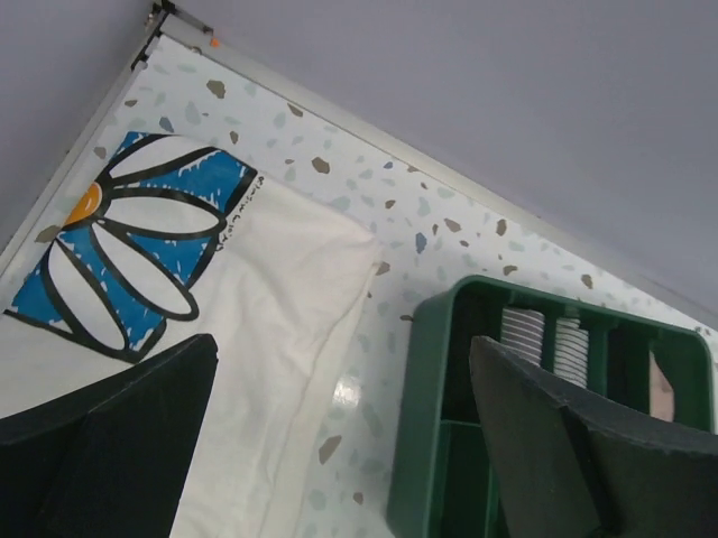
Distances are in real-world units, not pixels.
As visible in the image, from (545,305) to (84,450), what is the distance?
0.375 m

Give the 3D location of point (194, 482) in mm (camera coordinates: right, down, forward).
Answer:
(-128, 157, 324)

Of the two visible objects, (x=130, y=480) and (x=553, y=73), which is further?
(x=553, y=73)

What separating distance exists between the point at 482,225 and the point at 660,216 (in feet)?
0.552

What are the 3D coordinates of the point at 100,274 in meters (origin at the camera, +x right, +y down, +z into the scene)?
(-0.199, 0.001, 0.325)

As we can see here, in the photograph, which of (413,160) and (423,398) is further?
(413,160)

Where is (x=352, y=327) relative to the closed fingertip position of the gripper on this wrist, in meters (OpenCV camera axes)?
(-0.004, 0.026, 0.248)

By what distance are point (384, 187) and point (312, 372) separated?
19.2 centimetres

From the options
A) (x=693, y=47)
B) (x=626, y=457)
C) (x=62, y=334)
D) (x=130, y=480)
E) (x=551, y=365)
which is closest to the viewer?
(x=626, y=457)

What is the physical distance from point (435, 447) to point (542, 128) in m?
0.272

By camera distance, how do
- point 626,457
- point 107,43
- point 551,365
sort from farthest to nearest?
point 551,365, point 107,43, point 626,457

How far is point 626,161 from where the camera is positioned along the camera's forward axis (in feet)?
1.206

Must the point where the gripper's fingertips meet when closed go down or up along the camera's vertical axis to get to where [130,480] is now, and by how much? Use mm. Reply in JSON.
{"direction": "down", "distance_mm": 20}

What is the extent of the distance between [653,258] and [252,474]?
1.572 feet

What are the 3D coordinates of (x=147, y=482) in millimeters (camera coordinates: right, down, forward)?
(-50, 48, 100)

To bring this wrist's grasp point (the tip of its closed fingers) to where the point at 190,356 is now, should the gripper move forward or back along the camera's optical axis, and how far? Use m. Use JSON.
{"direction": "back", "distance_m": 0.024}

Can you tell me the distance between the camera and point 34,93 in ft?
0.937

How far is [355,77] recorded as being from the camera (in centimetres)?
38.8

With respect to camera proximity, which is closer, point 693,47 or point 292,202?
point 693,47

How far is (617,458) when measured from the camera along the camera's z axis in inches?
2.53

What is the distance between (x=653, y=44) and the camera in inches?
10.46

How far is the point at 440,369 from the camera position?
0.329 metres

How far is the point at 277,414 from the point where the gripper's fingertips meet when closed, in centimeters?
23.8

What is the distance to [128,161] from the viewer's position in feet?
1.127

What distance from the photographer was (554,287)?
1.604 feet

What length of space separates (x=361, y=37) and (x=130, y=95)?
0.201 metres

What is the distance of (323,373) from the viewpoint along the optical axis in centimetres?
38.0
